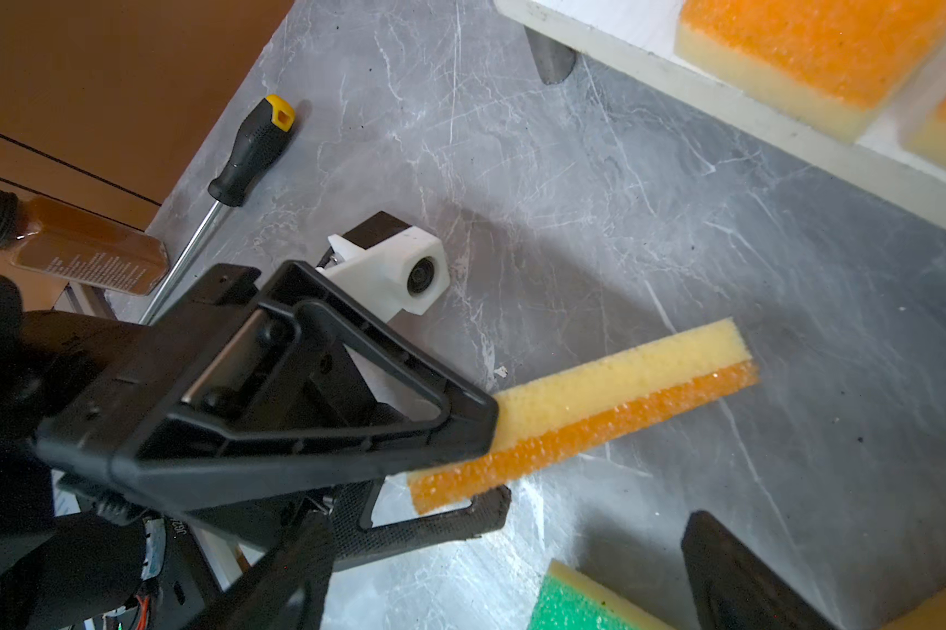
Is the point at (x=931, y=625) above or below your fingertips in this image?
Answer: Below.
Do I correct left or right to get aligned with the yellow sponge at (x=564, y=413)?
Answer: Right.
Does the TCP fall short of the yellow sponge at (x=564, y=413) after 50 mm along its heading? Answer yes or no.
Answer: No.
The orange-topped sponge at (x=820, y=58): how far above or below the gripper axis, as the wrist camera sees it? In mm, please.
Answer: 103 mm up.
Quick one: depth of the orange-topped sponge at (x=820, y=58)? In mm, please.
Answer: About 110 mm.
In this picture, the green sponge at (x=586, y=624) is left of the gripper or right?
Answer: Right.
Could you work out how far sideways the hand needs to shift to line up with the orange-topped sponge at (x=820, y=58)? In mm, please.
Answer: 93 mm to the right.
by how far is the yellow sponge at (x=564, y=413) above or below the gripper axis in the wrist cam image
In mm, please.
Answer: 15 mm up.
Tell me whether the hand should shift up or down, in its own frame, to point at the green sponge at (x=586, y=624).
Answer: Down.
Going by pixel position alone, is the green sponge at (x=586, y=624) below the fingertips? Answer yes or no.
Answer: Yes.
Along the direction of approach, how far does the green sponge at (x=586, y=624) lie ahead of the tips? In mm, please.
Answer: About 11 mm.
